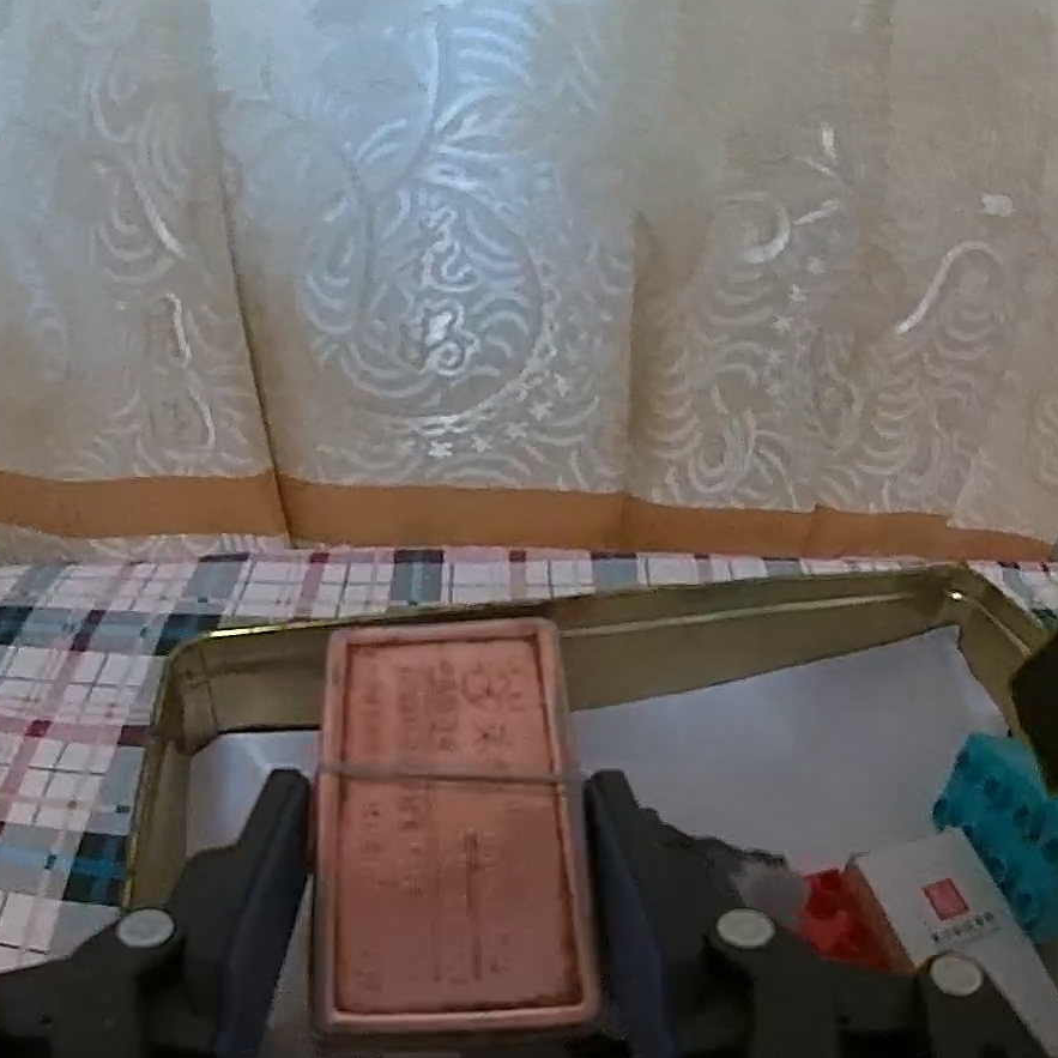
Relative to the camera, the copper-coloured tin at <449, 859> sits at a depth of 10.3 cm.
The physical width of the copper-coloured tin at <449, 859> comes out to 4.0 cm.
